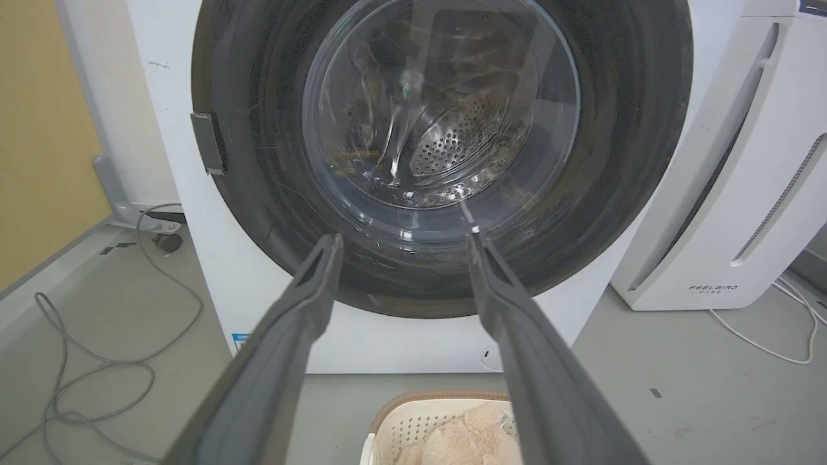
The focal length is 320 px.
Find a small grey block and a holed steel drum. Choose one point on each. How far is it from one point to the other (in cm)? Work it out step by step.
Small grey block: at (208, 142), depth ≈ 30.8 cm
Holed steel drum: at (452, 138), depth ≈ 41.4 cm
Offset in the image plane ≈ 25.6 cm
Depth offset = 41.4 - 30.8 = 10.6 cm
Distance = sqrt(offset in the image plane^2 + depth offset^2) = sqrt(25.6^2 + 10.6^2) = 27.7 cm
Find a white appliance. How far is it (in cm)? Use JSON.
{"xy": [743, 194], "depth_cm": 60.4}
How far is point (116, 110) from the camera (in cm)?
79.9
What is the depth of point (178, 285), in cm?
78.5
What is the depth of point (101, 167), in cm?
81.9
